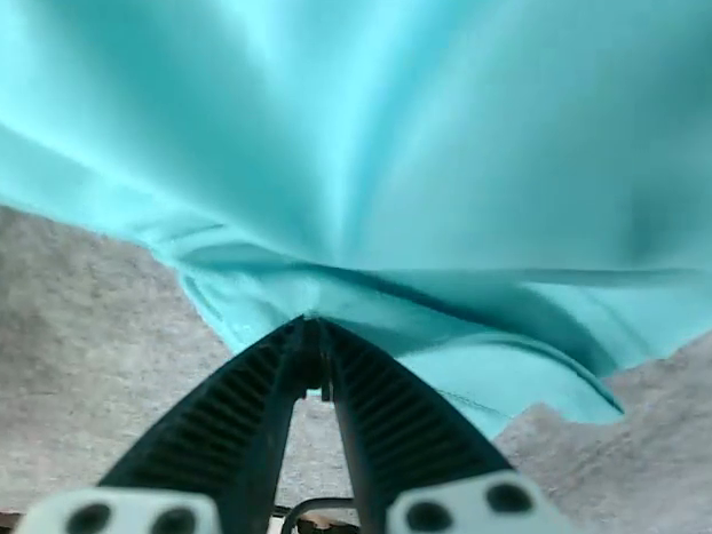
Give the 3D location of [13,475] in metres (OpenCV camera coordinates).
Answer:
(-0.170, 0.103, 0.257)

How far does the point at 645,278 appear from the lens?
0.401ft

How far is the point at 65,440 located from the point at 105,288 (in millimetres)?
113

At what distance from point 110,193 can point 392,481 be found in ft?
0.294

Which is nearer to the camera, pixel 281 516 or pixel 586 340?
pixel 586 340

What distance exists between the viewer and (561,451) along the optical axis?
200mm

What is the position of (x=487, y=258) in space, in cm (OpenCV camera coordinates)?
(3.0, -0.2, 11.9)

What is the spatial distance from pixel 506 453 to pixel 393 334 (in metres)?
0.097

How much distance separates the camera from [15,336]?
170 mm

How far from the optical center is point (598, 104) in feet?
0.305

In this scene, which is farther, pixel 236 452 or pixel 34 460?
pixel 34 460

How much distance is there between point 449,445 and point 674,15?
79 mm

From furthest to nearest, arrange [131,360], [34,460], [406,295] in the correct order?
[34,460], [131,360], [406,295]

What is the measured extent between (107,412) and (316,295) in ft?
0.393

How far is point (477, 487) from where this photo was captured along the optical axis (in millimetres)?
78

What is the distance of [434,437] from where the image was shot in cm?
9.0

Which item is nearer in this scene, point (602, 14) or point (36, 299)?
point (602, 14)

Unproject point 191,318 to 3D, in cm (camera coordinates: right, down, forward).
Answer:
(-4.9, 1.5, 15.6)

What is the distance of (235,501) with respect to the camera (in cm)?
8.0

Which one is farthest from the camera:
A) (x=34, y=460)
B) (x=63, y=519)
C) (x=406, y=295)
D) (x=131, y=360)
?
(x=34, y=460)

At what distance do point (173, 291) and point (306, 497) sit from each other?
0.486 ft

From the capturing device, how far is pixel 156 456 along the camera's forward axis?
8.6cm

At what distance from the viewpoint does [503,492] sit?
0.078m
